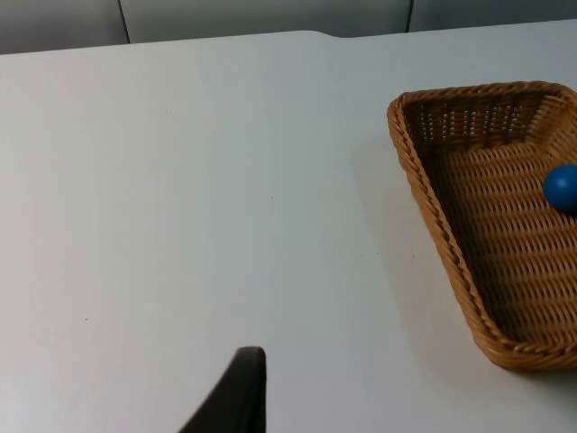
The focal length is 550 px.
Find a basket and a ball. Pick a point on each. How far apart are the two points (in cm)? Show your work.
Basket: pixel (487, 225), depth ≈ 51.2 cm
Ball: pixel (562, 188), depth ≈ 50.2 cm
Difference across the image ≈ 7.1 cm
Depth difference = 51.2 - 50.2 = 1.0 cm
Straight-line distance = √(difference across the image² + depth difference²) = √(7.1² + 1.0²) = 7.2 cm
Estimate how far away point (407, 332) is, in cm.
44.8
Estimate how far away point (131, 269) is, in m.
0.489
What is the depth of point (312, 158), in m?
0.588
